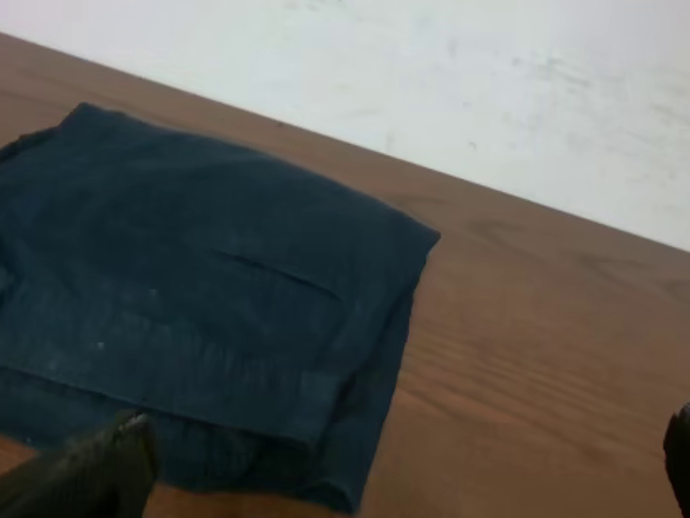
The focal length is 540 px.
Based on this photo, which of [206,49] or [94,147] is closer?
[94,147]

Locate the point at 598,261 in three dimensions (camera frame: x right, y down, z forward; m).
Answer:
(0.248, 0.003, 0.503)

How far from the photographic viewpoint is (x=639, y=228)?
1.866ft

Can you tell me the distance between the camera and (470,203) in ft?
1.783

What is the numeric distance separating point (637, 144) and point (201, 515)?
0.510 metres

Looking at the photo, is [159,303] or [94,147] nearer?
[159,303]

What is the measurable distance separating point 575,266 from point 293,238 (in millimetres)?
287

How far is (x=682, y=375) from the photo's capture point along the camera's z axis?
38.9cm

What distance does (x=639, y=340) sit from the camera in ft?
1.362

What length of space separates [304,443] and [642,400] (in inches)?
9.84

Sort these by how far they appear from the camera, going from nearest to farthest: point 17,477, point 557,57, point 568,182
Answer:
1. point 17,477
2. point 557,57
3. point 568,182

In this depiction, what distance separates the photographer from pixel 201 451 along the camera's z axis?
0.250 m

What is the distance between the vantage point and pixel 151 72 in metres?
0.596

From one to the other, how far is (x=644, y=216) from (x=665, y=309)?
14.3 cm

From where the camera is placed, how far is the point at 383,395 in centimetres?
31.1

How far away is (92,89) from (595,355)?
0.525 m

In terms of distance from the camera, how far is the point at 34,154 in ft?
1.160

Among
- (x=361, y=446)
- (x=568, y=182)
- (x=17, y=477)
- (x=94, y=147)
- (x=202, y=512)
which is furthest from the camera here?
(x=568, y=182)

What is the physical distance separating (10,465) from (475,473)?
0.701 ft

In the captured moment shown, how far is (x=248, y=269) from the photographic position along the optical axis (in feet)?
1.035

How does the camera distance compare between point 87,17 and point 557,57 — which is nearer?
point 557,57

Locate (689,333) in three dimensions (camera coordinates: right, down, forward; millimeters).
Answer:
(298, 65, 438)

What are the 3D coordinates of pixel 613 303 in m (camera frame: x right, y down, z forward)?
(0.236, 0.039, 0.451)
